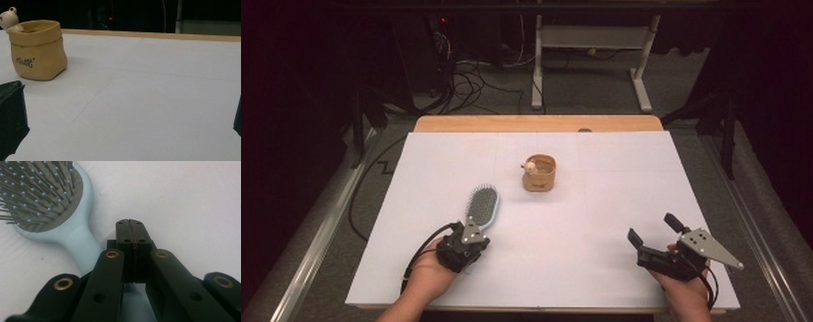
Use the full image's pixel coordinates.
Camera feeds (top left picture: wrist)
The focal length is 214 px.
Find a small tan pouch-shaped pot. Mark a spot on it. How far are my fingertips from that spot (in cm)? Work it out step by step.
Where the fingertips would meet: at (129, 94), depth ≈ 11.2 cm
Small tan pouch-shaped pot: at (37, 50), depth ≈ 30.2 cm
Forward = object depth − fingertip depth = 30.2 − 11.2 = 19.0 cm
Right of the fingertips ≈ -11.5 cm
Down from the fingertips ≈ -5.2 cm
Total distance = √(forward² + right² + down²) = √(19.0² + (-11.5)² + (-5.2)²) = 22.8 cm
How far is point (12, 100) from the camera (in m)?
0.077
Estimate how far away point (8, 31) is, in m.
0.305
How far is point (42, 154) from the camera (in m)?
0.199
